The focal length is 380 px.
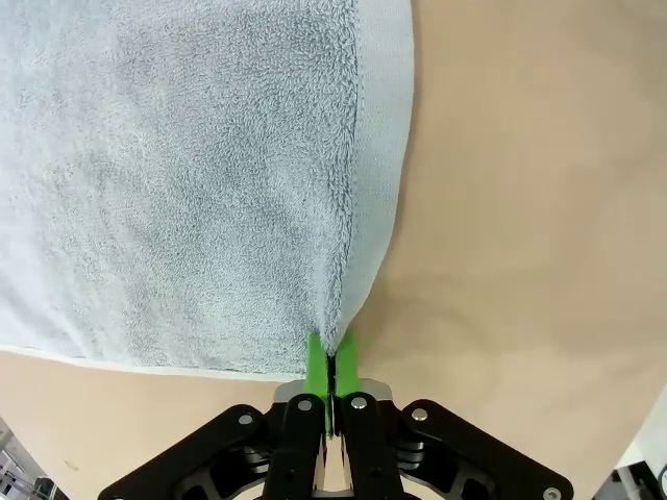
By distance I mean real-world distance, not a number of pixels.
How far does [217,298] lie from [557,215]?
14.4 cm

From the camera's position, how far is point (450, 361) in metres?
0.16

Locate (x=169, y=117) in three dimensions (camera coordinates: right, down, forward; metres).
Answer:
(-0.061, -0.053, 0.126)

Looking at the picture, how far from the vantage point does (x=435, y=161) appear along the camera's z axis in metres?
0.12

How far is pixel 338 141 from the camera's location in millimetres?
125

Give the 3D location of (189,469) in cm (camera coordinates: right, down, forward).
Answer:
(-3.5, 5.2, 7.9)

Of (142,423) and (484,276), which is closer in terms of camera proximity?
(484,276)

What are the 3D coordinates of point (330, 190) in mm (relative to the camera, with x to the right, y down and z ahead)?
(0, -24, 132)

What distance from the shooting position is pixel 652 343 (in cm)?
14.6

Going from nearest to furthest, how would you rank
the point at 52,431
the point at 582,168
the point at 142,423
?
the point at 582,168 → the point at 142,423 → the point at 52,431

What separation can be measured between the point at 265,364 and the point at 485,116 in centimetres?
14.2

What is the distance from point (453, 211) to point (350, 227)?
38 mm

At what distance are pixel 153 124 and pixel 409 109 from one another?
9.5 cm

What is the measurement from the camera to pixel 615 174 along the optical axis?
115 millimetres

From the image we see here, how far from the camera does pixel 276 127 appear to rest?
4.92 inches

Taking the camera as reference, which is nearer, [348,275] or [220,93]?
[220,93]

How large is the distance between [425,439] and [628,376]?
15.5 centimetres

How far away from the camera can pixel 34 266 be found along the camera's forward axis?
16.7 centimetres

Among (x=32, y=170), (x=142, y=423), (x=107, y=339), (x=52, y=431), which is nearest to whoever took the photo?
(x=32, y=170)

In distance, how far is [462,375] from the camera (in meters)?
0.16

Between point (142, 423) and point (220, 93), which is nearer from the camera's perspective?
point (220, 93)

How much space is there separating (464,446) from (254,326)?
0.10 meters

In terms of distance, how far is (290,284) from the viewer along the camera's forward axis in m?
0.15
